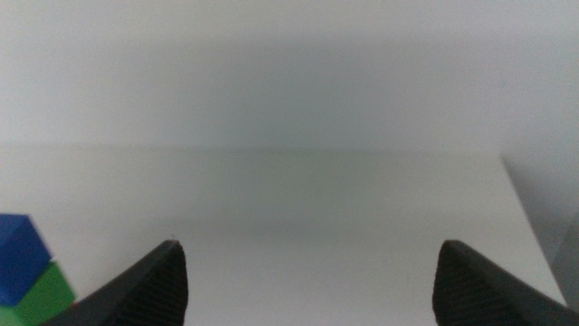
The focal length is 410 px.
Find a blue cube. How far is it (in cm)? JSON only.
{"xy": [24, 256], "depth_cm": 32.4}
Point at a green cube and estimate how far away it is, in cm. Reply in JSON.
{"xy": [49, 298], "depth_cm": 34.7}
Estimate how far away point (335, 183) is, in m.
0.59
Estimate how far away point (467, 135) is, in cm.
61.5
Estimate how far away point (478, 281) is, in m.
0.10
